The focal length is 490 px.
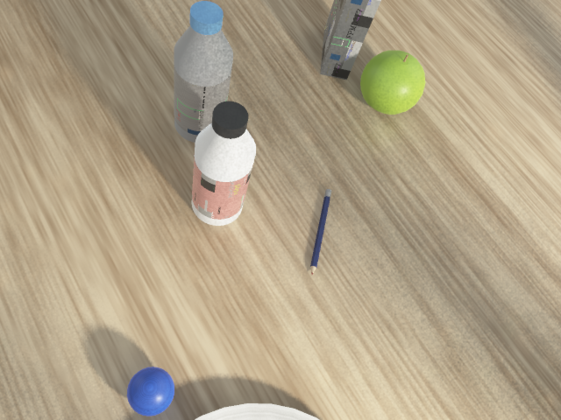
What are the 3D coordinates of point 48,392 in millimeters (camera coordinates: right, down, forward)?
(-201, 158, 424)

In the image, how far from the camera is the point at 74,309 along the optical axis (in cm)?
46.1

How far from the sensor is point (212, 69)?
477 millimetres

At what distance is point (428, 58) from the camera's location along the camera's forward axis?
0.719 meters

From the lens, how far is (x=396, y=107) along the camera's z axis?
2.001ft

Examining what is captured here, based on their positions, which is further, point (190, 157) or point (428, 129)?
point (428, 129)

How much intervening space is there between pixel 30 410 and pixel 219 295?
190 millimetres

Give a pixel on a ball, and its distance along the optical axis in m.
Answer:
(151, 391), 0.403 m

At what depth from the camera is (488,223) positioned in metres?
0.598

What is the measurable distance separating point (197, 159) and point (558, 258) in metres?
0.446

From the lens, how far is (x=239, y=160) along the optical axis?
0.435 meters

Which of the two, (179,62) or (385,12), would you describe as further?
(385,12)

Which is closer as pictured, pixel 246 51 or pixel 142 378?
pixel 142 378

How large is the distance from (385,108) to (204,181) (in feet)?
0.896

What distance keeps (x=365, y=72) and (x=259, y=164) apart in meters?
0.181

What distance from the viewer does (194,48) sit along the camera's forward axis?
0.464 m

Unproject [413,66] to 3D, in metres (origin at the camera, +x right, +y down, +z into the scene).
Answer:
(0.161, -0.175, 0.598)

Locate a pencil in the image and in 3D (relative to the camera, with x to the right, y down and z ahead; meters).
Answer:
[320, 230], at (0.044, 0.023, 0.542)

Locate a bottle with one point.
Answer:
(223, 165)

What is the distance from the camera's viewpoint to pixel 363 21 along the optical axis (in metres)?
0.582
